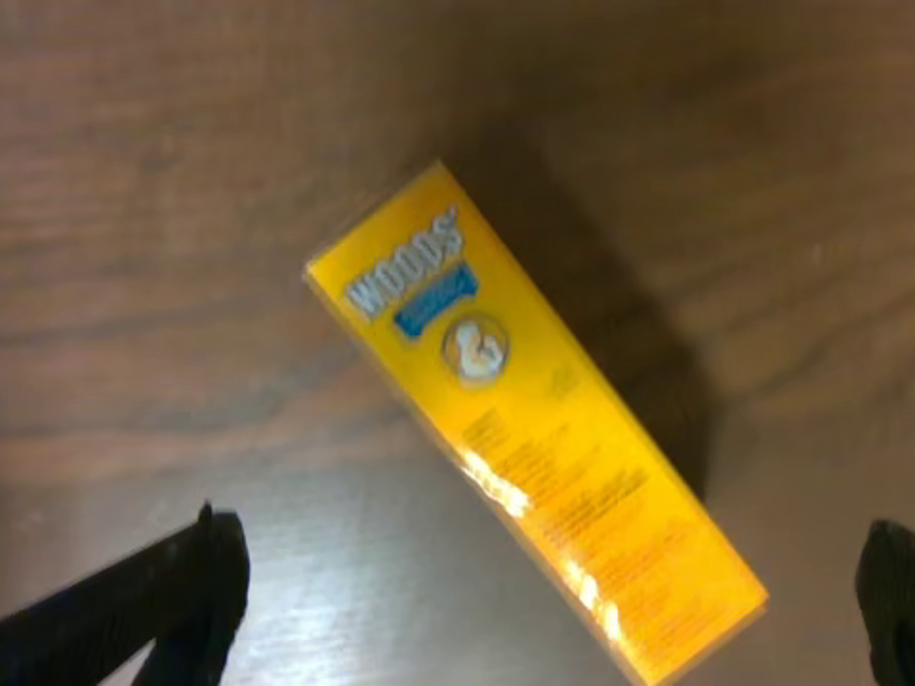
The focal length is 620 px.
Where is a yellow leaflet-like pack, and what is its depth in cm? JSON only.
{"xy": [418, 279], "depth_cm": 14.7}
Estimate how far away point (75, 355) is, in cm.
19.2
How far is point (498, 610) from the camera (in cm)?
21.2
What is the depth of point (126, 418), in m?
0.195
